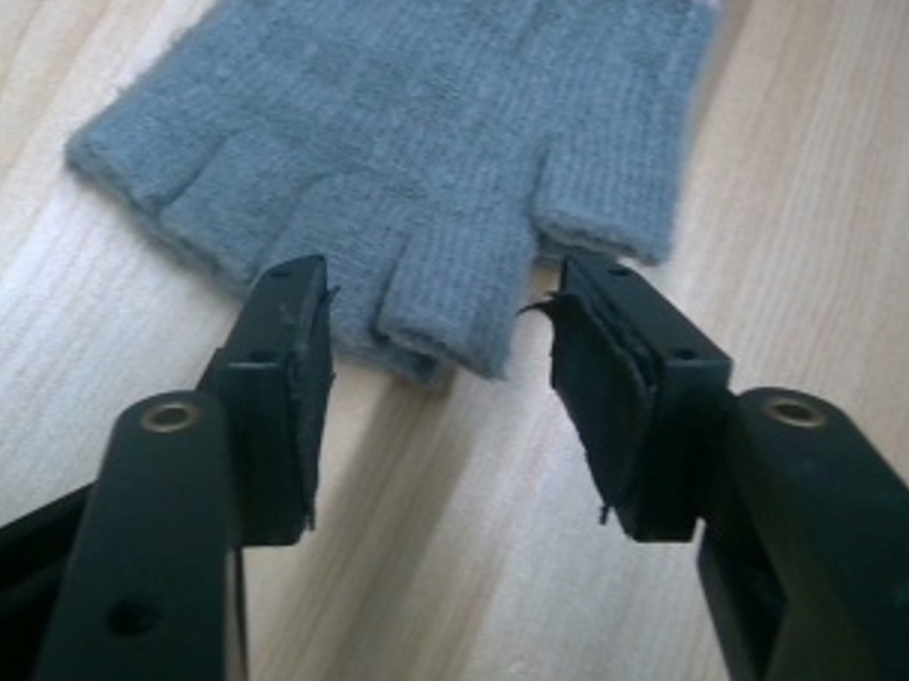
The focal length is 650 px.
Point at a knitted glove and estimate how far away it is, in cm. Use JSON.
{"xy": [403, 115], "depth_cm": 14.3}
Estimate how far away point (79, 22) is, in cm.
15.3
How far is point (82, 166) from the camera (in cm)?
13.7
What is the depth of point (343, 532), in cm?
12.4
